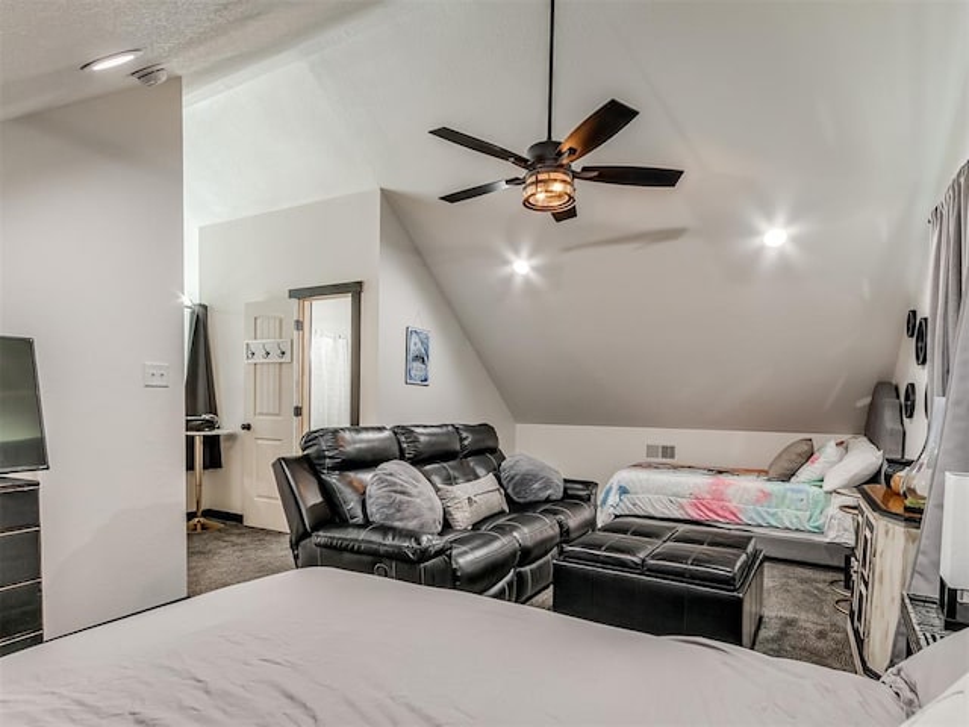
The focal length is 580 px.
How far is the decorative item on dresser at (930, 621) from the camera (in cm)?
164.0
